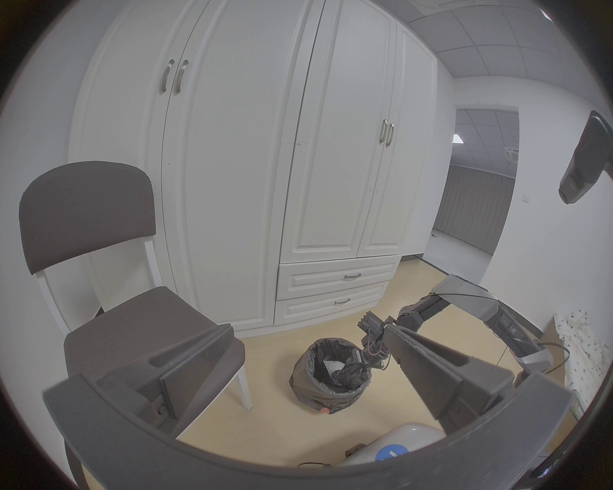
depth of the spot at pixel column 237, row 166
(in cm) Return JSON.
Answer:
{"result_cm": 45.0}
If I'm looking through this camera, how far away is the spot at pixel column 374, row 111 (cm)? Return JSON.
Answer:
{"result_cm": 53.7}
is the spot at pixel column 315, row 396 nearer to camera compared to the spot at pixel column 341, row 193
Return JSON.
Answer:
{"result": true}
